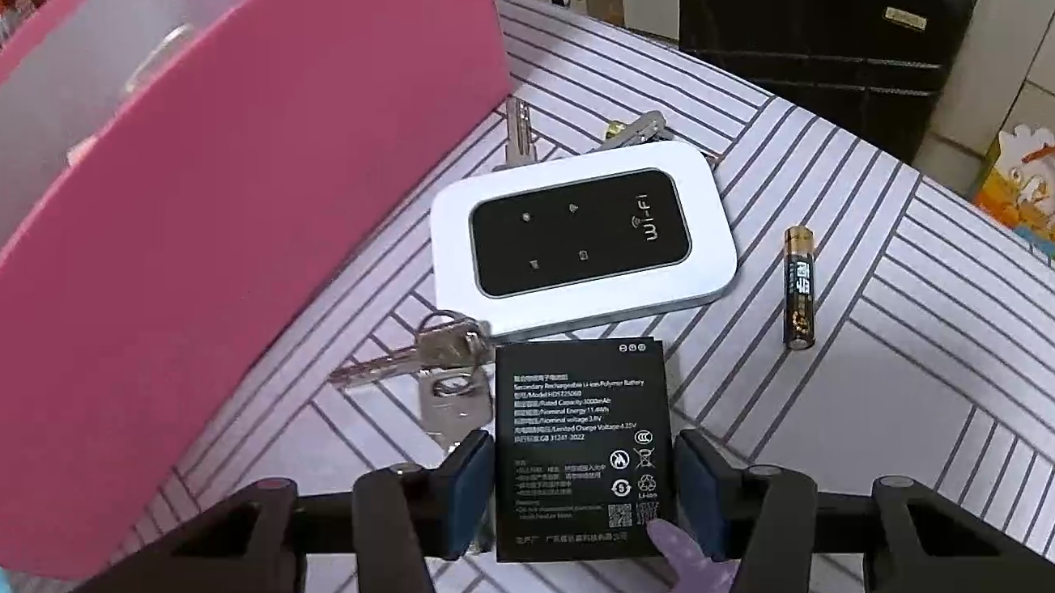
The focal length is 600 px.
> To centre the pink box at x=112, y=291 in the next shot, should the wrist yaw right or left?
left
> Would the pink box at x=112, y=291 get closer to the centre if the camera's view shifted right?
no
